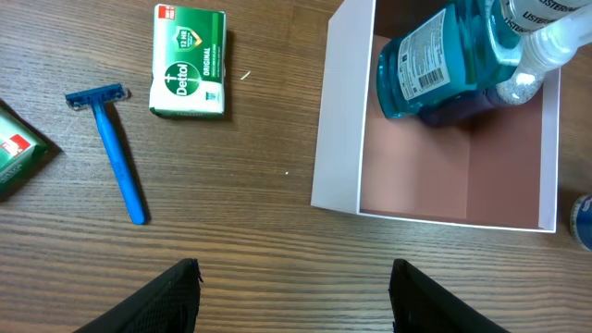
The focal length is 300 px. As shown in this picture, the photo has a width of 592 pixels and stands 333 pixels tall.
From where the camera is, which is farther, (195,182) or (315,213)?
(315,213)

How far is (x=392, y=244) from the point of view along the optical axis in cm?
31.1

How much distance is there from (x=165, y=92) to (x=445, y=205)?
11.91 inches

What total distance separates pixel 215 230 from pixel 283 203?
0.066 meters

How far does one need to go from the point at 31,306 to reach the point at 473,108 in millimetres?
391

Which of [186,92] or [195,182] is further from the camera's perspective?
[195,182]

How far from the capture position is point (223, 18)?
0.251 metres

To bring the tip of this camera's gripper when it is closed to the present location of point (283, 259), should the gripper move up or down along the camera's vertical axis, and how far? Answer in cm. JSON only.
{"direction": "down", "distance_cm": 5.1}

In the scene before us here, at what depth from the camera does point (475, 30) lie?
0.202 metres

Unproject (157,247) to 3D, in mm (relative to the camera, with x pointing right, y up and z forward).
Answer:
(-115, -67, 249)

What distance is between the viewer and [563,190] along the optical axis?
38.7cm

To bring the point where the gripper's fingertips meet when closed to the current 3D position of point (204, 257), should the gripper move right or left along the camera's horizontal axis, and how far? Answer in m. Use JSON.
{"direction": "left", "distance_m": 0.078}

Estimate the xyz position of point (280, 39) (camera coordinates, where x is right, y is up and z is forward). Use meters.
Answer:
(-0.015, 0.125, 0.292)

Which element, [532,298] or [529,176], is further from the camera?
[532,298]

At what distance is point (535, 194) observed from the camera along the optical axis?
270 mm

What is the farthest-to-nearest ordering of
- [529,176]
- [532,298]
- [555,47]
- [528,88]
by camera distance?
[532,298] > [529,176] > [528,88] > [555,47]

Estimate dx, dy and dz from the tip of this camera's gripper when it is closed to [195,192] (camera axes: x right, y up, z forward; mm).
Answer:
(-86, 12, 165)

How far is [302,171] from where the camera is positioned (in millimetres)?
289

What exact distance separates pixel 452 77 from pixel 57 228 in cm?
32.5

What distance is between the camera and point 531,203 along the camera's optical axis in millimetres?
273

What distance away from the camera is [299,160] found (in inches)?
11.36

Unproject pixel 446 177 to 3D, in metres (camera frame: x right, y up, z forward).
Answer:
(0.168, -0.011, 0.335)

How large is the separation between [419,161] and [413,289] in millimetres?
273

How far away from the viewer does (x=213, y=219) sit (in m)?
0.263

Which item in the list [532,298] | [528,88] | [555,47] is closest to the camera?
[555,47]

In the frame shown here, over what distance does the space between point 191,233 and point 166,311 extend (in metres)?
0.194

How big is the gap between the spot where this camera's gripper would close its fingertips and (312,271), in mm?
201
